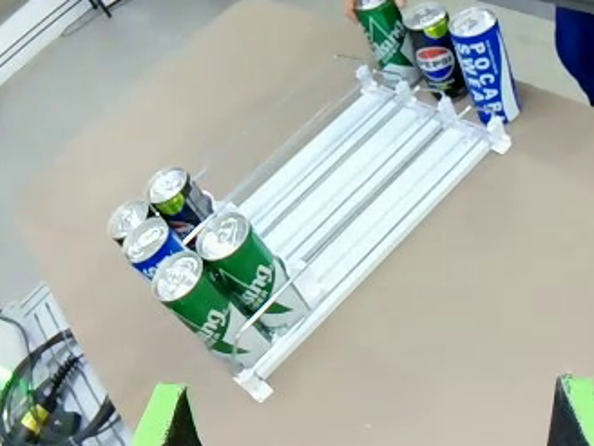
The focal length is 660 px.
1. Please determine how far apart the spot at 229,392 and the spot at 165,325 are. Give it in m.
Roughly 0.138 m.
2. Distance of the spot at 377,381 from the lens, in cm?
Roughly 57.8 cm.
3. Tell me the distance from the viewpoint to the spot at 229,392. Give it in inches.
Roughly 25.3 in.
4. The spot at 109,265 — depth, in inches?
Roughly 33.7 in.
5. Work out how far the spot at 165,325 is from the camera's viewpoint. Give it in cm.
Roughly 74.2 cm.
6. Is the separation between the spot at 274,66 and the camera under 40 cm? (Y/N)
N.
